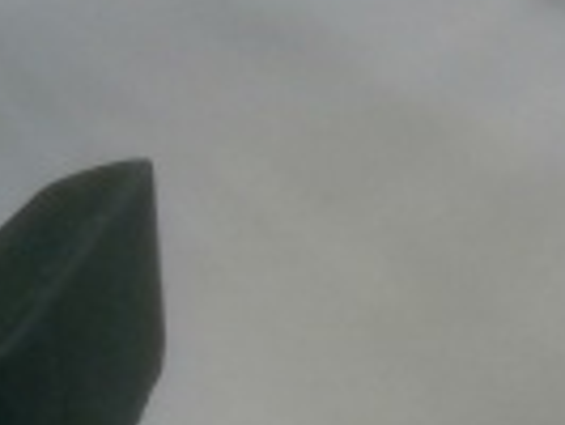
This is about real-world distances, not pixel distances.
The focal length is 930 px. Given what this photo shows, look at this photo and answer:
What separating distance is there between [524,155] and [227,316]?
3.60 inches

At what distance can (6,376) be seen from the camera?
0.07m

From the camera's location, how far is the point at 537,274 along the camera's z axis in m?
0.22

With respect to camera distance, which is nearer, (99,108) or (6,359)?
(6,359)

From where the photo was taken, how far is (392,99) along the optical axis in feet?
0.91

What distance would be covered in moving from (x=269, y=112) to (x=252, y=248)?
5.4cm

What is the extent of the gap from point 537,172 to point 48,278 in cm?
19.0

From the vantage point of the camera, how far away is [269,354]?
0.746 ft

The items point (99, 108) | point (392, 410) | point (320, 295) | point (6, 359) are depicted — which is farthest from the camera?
point (99, 108)

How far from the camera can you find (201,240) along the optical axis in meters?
0.26

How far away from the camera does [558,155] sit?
0.812ft

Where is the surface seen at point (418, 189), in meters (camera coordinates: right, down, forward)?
(0.038, -0.007, 0.251)

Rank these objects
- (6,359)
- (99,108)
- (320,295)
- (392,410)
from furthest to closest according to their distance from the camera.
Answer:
(99,108)
(320,295)
(392,410)
(6,359)

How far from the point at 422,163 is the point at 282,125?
48 millimetres

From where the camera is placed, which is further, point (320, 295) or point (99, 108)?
point (99, 108)

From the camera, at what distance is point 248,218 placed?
25.9 cm

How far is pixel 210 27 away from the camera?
32.4 cm

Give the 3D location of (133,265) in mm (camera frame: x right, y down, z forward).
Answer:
(-14, 5, 94)

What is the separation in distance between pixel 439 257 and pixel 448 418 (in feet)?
0.15

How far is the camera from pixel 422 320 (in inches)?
8.78

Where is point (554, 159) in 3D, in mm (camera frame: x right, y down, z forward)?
(75, -15, 247)

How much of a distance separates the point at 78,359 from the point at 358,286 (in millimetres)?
157
